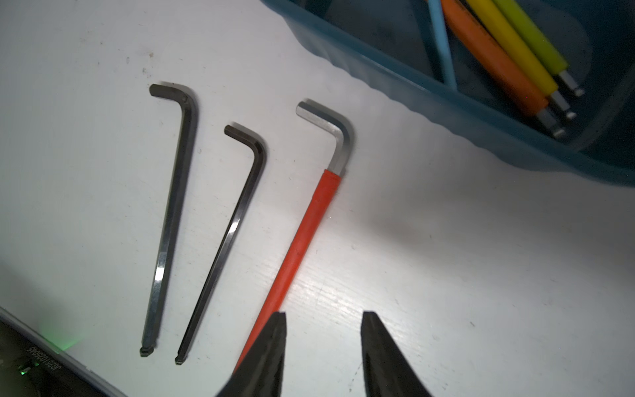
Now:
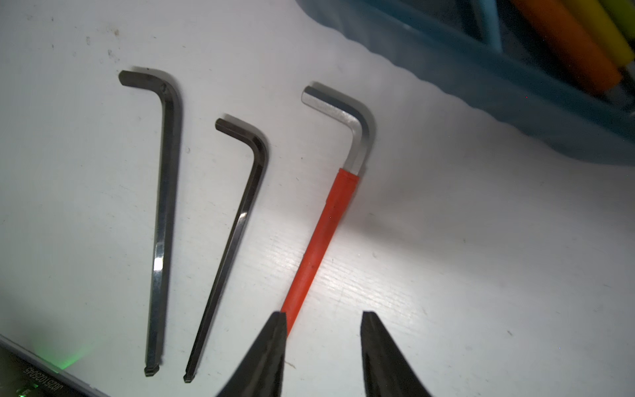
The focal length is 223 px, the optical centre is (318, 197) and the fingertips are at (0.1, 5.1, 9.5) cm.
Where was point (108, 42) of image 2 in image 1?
[144, 62]
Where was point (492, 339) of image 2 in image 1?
[457, 329]
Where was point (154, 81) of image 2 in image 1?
[178, 93]
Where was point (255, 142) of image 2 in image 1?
[257, 146]
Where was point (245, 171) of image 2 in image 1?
[246, 170]
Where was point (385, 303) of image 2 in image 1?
[362, 292]
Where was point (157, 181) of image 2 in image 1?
[171, 177]
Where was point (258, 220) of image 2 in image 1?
[254, 213]
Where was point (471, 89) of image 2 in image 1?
[430, 108]
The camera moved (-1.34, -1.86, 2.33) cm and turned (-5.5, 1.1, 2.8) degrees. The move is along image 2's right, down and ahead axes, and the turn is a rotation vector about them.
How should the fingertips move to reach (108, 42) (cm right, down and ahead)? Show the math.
Same point in image 1: (144, 62)
Lens distortion: small
Corrected for the turn = (144, 62) rotated by (5.5, -1.1, -2.8) degrees = (118, 38)
Parallax in x = 118 − 108 = 10 px
Pixels from centre = 118 − 318 = -200 px
Depth = (focal length × move right − pixels from centre × move ahead) / parallax = (223 × (-1.34) − (-200) × 2.33) / 10 = (-298.82 − (-466)) / 10 = 167.18 / 10 = 16.7 cm
Right of the camera ≈ -15.8 cm
Down from the camera ≈ -10.8 cm
Offset = (right, down, depth) − fingertips = (-15.8, -10.8, 16.7) − (0.1, 5.1, 9.5) = (-15.9, -15.9, 7.2) cm
Between the fingers? no
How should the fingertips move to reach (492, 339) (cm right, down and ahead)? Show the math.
Same point in image 1: (457, 329)
Lens distortion: small
Corrected for the turn = (457, 329) rotated by (5.5, -1.1, -2.8) degrees = (450, 294)
Parallax in y = 294 − 339 = -45 px
Pixels from centre = 294 − 197 = 97 px
Depth = (focal length × move down − pixels from centre × move ahead) / parallax = (223 × (-1.86) − 97 × 2.33) / (-45) = (-414.78 − 226.01) / (-45) = -640.79 / (-45) = 14.2 cm
Right of the camera ≈ 11.1 cm
Down from the camera ≈ 8.5 cm
Offset = (right, down, depth) − fingertips = (11.1, 8.5, 14.2) − (0.1, 5.1, 9.5) = (11.0, 3.4, 4.7) cm
Between the fingers? no
